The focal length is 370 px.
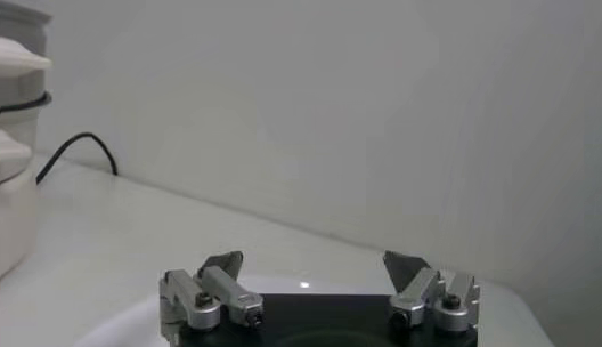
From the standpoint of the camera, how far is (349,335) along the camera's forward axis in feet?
0.455

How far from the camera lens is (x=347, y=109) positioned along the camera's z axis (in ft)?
1.619

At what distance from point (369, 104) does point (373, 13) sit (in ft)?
0.367

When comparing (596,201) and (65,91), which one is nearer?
(596,201)

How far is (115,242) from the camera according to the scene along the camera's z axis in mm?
413

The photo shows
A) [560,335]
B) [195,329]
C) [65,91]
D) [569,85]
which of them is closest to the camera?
[195,329]

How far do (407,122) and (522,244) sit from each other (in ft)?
0.700

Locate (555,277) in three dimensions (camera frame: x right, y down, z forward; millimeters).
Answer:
(324, 132, 475)

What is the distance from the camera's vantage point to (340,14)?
18.55 inches

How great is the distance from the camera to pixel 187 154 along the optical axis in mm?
565

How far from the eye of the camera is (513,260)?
0.482 metres

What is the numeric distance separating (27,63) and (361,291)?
0.360 m

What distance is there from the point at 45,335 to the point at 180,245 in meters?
0.173

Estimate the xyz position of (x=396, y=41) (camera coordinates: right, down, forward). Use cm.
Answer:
(11.8, -16.3, 46.2)

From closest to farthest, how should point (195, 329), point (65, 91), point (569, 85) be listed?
1. point (195, 329)
2. point (569, 85)
3. point (65, 91)

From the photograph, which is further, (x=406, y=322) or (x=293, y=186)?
(x=293, y=186)

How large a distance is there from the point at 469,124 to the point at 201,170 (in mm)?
378

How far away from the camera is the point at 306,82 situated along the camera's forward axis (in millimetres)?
500

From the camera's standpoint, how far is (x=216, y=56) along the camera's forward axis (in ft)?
1.721

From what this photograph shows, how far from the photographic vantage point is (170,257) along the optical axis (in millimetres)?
406

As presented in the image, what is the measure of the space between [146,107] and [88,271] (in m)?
0.290

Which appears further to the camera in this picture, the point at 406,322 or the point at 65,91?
the point at 65,91

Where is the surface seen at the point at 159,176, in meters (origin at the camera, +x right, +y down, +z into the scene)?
(-0.224, 0.005, 0.585)
